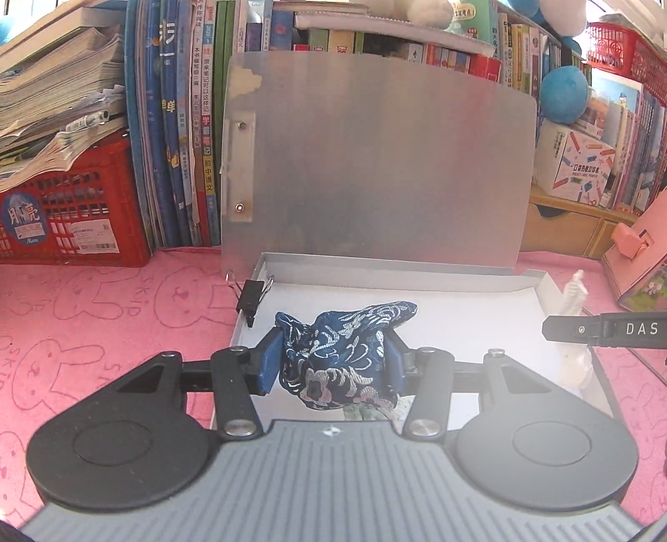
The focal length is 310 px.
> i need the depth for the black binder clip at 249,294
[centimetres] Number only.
23
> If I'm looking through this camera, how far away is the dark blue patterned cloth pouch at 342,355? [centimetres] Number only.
12
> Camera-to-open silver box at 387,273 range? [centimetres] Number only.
28
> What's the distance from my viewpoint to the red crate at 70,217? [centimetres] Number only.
25
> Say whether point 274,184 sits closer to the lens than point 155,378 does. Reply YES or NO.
NO
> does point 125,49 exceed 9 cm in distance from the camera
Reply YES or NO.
YES
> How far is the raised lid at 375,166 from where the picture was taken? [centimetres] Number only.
28
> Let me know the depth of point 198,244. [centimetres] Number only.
32
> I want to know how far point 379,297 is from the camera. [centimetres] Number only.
28
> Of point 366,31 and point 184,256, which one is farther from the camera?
point 184,256
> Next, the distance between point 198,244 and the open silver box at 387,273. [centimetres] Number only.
20
